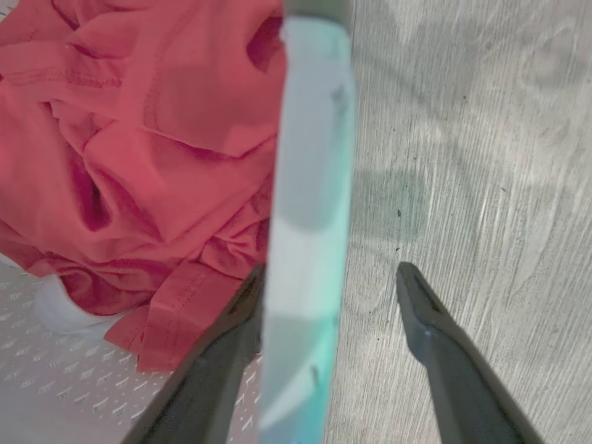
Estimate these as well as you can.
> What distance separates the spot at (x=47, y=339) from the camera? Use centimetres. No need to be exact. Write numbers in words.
twenty-one centimetres
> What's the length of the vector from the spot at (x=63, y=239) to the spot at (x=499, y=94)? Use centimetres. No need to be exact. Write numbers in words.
twenty-seven centimetres
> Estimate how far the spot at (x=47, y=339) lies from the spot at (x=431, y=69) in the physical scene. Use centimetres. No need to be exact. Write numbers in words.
thirty centimetres
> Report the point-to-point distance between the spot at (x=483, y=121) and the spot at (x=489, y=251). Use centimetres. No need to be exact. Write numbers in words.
nine centimetres
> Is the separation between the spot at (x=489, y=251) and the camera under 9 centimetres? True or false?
false
